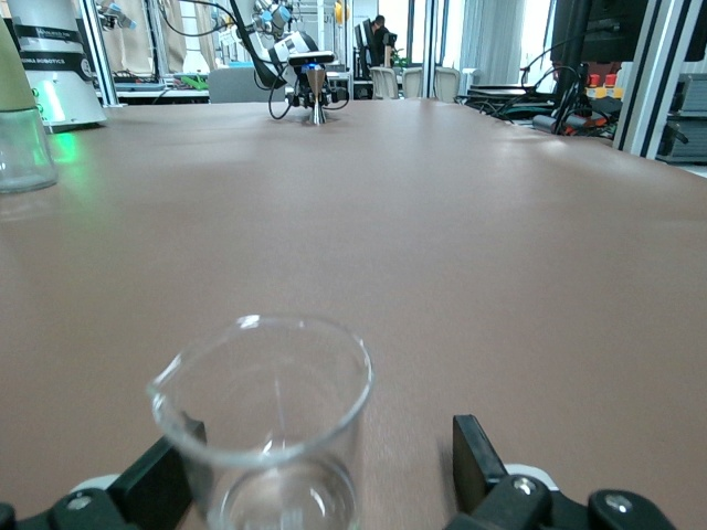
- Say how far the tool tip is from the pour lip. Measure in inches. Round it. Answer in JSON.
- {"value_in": 2}
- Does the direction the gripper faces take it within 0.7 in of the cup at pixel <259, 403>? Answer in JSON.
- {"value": false}
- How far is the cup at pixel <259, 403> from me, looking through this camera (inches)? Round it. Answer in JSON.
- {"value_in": 7}
